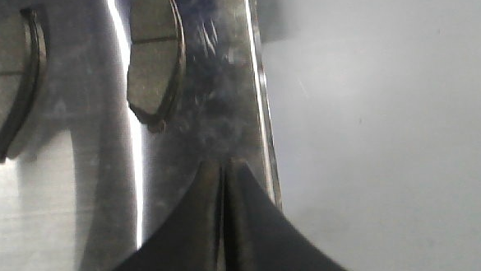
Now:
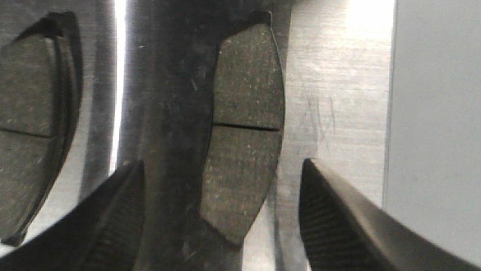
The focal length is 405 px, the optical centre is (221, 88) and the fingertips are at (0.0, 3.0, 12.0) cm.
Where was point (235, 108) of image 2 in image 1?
[145, 29]
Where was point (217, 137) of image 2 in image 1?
[135, 50]
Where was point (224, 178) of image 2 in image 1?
[141, 73]
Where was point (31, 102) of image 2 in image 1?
[11, 52]
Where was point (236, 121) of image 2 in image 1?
[146, 37]
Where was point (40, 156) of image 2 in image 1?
[16, 85]
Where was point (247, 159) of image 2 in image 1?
[155, 58]
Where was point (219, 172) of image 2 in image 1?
[137, 70]
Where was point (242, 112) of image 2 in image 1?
[149, 31]
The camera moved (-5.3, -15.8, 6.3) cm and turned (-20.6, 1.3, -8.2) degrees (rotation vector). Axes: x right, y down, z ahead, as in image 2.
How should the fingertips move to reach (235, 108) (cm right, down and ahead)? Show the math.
In image 1: (145, 29)
Lens distortion: small
Corrected for the turn = (145, 29) rotated by (20.6, -1.3, 8.2) degrees = (146, -149)
Shift in y = -149 − 108 = -257 px
Pixels from centre = -149 − 88 = -237 px
Depth = (focal length × move down − pixels from centre × move ahead) ÷ shift = (405 × (-15.8) − (-237) × 6.3) ÷ (-257) = (-6399 − (-1493.1)) ÷ (-257) = -4905.9 ÷ (-257) = 19.1 cm
Right of the camera = (x − centre x) × depth ÷ focal length = (235 − 221) × 19.1 ÷ 405 = 0.7 cm
Down from the camera = (y − centre y) × depth ÷ focal length = (108 − 88) × 19.1 ÷ 405 = 0.9 cm
From the fingertips = (right, down, depth) − fingertips = (0.7, 0.9, 19.1) − (0.0, 3.0, 12.0) = (0.7, -2.1, 7.1) cm
Between the fingers? no
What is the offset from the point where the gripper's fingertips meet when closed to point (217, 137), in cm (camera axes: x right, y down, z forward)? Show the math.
In image 1: (135, 50)
Lens distortion: small
Corrected for the turn = (135, 50) rotated by (20.6, -1.3, 8.2) degrees = (133, -124)
Shift in y = -124 − 137 = -261 px
Pixels from centre = -124 − 88 = -212 px
Depth = (focal length × move down − pixels from centre × move ahead) ÷ shift = (405 × (-15.8) − (-212) × 6.3) ÷ (-261) = (-6399 − (-1335.6)) ÷ (-261) = -5063.4 ÷ (-261) = 19.4 cm
Right of the camera = (x − centre x) × depth ÷ focal length = (217 − 221) × 19.4 ÷ 405 = -0.2 cm
Down from the camera = (y − centre y) × depth ÷ focal length = (137 − 88) × 19.4 ÷ 405 = 2.3 cm
From the fingertips = (right, down, depth) − fingertips = (-0.2, 2.3, 19.4) − (0.0, 3.0, 12.0) = (-0.2, -0.7, 7.4) cm
Between the fingers? no
